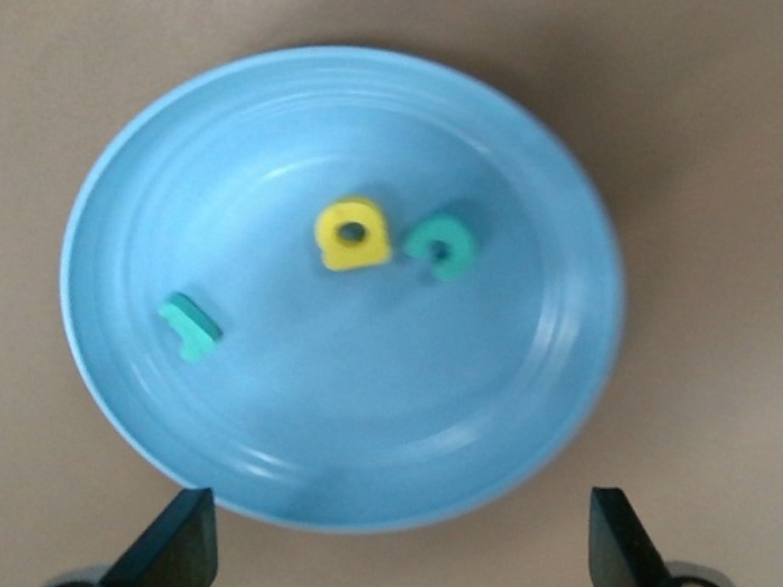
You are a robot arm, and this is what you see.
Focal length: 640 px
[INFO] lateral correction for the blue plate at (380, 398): left
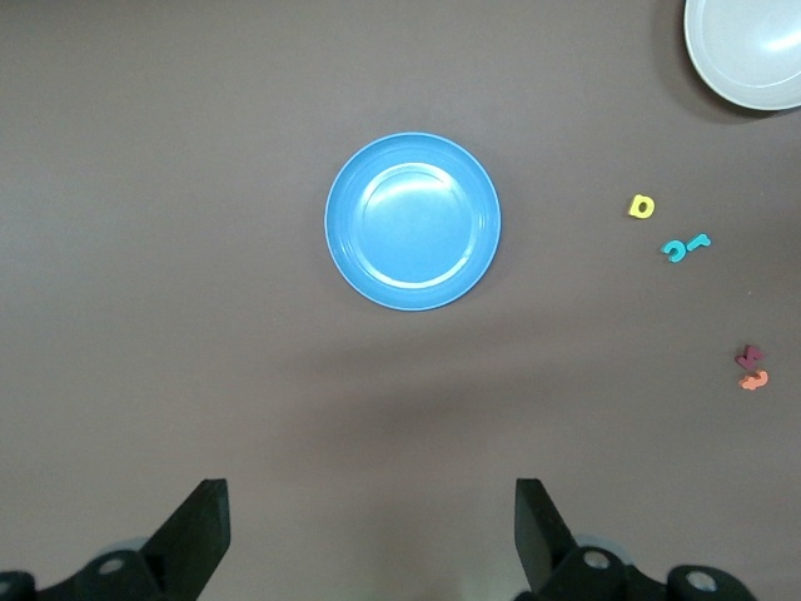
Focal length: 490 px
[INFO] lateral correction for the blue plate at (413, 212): right
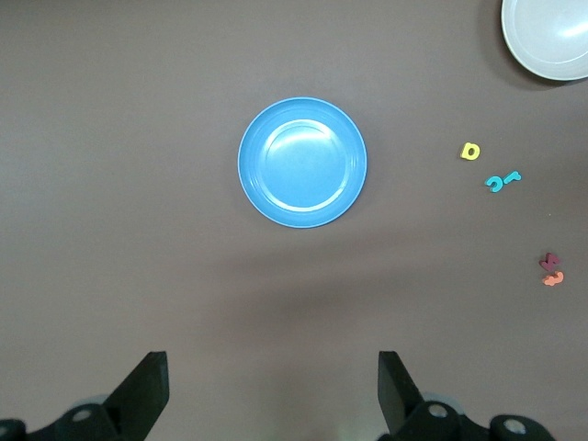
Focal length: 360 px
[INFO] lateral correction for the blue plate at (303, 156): right
